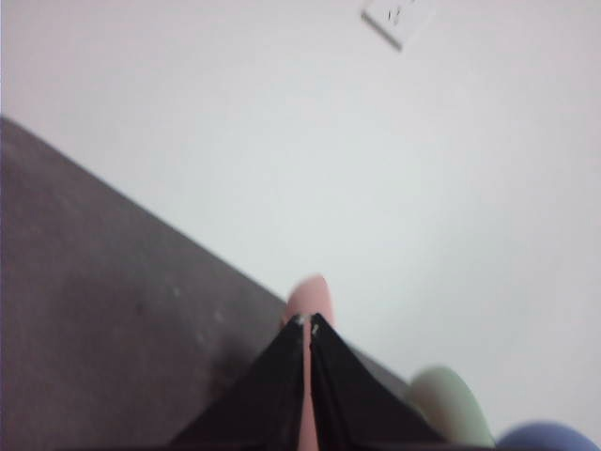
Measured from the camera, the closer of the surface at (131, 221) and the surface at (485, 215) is the surface at (131, 221).
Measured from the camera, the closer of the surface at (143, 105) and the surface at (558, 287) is the surface at (143, 105).
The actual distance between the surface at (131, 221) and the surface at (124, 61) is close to 10 in.
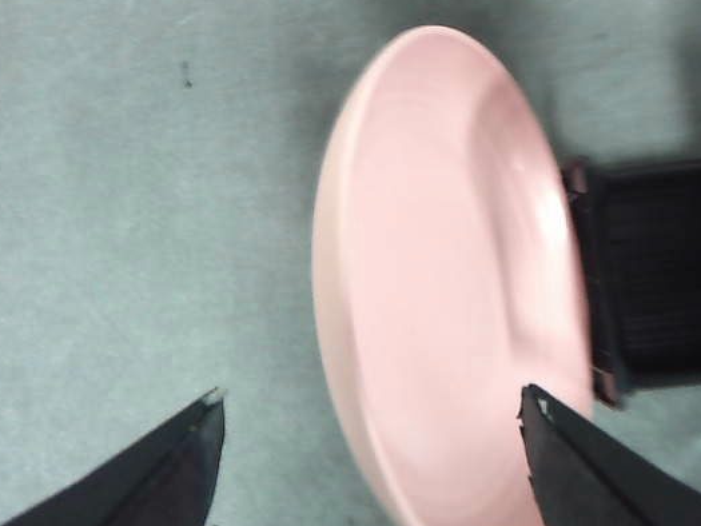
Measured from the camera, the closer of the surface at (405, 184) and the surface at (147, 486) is the surface at (147, 486).
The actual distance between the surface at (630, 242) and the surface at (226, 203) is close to 9 in.
